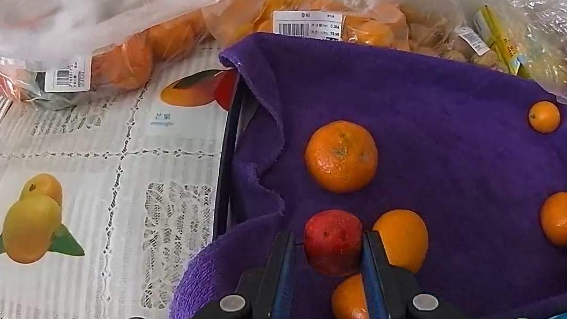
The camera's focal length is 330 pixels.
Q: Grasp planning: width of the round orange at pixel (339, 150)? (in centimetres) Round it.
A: roughly 4 centimetres
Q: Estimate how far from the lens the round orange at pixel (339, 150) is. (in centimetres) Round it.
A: roughly 18 centimetres
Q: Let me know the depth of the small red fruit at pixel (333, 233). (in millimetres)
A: roughly 112 millimetres
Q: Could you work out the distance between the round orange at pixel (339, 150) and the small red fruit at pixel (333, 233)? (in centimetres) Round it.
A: roughly 8 centimetres
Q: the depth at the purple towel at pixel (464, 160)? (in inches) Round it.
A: roughly 9 inches
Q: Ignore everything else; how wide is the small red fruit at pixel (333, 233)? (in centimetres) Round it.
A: roughly 2 centimetres
